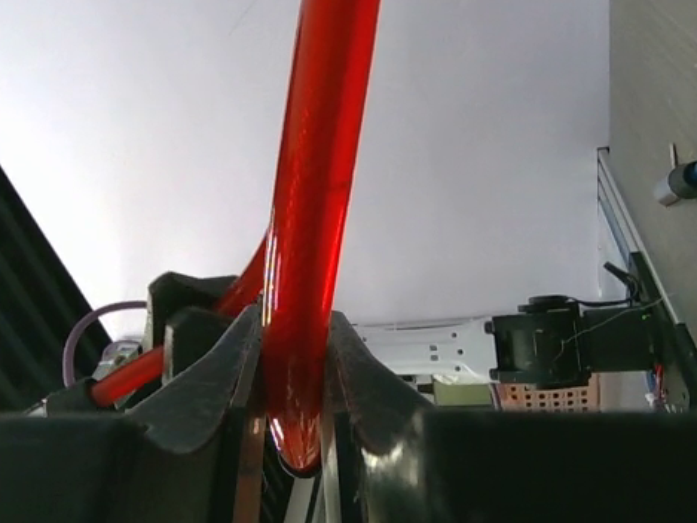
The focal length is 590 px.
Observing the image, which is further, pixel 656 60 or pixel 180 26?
pixel 180 26

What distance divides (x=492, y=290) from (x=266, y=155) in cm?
42.8

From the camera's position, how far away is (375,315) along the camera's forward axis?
3.448 ft

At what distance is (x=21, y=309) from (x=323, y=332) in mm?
2707

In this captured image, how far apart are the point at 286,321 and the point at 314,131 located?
0.035m

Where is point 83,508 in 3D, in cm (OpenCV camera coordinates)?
(-1.5, 1.4, 3.2)

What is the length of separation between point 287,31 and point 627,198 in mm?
463

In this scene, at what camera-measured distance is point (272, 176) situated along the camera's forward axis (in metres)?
0.897

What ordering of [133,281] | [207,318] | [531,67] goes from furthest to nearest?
[133,281] > [531,67] > [207,318]

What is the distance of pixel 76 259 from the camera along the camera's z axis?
106.0 cm

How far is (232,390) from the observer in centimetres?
8.9

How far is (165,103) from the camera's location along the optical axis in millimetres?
840

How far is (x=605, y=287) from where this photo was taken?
0.898 m

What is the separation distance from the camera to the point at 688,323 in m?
0.503

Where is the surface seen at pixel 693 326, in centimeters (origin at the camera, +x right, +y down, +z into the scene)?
(27.6, 5.2, 49.0)

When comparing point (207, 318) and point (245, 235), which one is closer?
point (207, 318)

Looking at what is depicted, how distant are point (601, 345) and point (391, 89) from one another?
421 mm

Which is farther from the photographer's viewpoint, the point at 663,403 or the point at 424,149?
the point at 424,149

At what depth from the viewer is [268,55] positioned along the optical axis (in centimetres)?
77.8

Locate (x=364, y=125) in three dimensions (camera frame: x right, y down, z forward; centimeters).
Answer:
(2.2, -19.3, 82.9)

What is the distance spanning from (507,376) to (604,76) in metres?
0.416

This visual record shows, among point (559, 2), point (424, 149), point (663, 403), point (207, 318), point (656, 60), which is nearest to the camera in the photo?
point (207, 318)

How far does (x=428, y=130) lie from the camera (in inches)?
32.29
